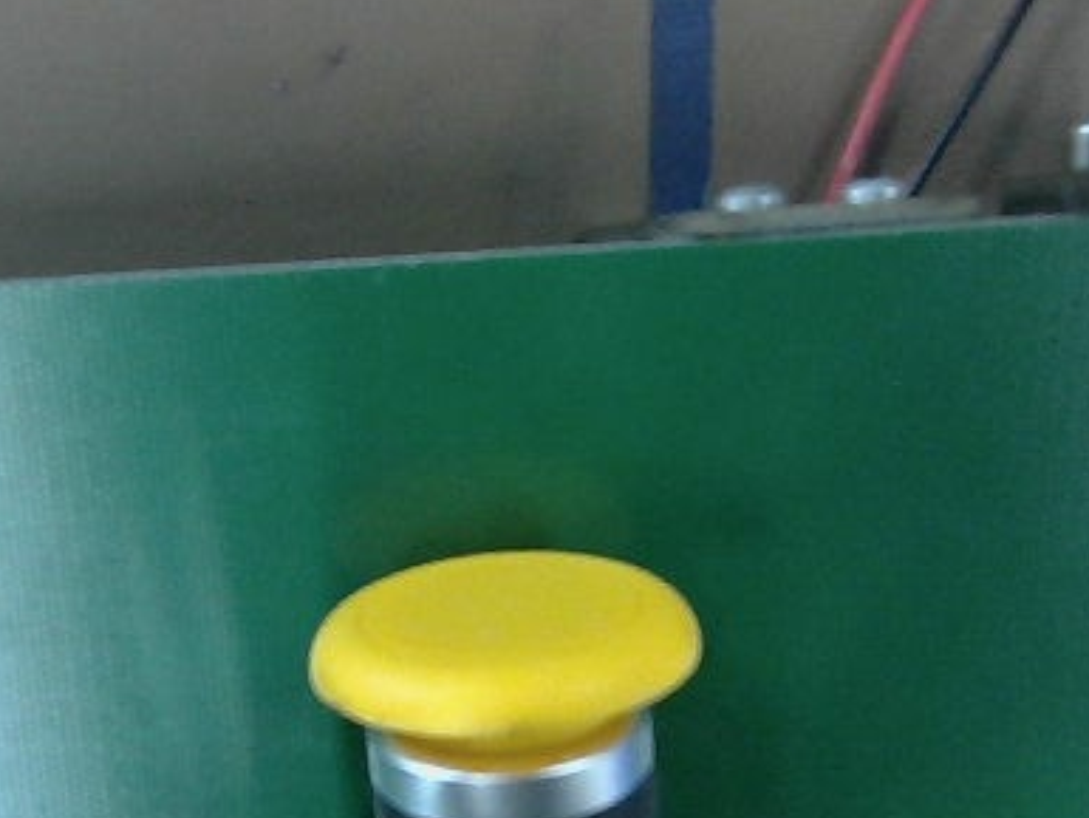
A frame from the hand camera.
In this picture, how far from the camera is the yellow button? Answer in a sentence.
The camera is 13.9 cm from the yellow button.
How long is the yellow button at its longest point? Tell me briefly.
About 4.2 cm.
